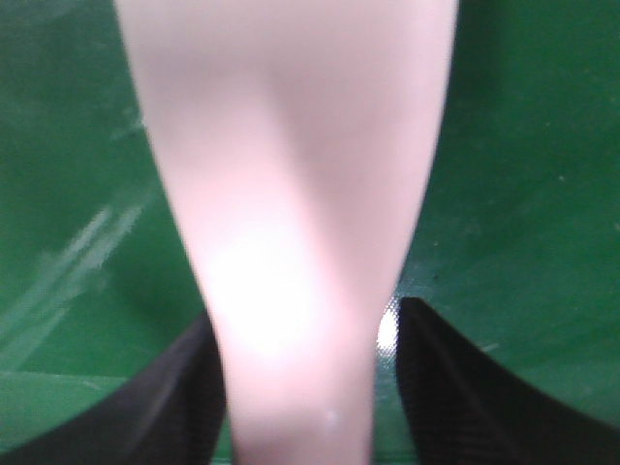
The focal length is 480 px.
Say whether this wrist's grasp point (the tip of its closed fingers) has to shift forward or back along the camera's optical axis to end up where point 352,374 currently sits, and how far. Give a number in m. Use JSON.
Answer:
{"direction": "back", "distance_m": 0.026}

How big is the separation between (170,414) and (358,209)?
0.163 ft

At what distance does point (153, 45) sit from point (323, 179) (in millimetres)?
48

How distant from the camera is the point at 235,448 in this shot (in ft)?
0.334

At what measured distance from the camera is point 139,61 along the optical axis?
110 millimetres

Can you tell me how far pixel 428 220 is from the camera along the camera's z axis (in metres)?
0.133

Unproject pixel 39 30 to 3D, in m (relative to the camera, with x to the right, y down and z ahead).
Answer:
(-0.062, -0.043, 0.111)

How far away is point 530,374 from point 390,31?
0.134m

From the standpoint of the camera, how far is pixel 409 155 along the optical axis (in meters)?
0.115

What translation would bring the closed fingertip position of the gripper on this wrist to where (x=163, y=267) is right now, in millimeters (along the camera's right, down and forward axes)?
(-44, -15, 23)

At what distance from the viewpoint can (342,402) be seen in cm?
9.4

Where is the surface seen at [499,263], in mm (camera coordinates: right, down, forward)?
(56, 13, 142)

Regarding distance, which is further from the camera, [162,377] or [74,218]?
[74,218]

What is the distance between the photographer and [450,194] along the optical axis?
128 millimetres

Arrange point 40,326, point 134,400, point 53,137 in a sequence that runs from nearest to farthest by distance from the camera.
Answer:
point 134,400, point 53,137, point 40,326

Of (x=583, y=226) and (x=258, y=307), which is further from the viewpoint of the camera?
(x=583, y=226)

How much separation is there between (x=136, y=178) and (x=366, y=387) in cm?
7.9

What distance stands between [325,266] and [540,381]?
0.117 metres

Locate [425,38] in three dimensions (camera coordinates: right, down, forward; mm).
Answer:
(24, -38, 101)

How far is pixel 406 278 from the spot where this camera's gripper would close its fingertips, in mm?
39

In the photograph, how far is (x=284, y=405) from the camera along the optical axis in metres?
0.092

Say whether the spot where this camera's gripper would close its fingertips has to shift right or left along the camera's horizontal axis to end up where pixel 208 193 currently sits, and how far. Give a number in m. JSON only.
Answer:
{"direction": "left", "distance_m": 0.021}

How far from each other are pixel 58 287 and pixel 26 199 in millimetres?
30

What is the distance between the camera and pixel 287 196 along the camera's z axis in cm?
8.4

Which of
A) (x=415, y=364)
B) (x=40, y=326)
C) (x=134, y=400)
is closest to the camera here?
(x=134, y=400)

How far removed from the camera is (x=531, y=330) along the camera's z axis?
155 millimetres

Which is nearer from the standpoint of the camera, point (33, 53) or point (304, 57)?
point (304, 57)
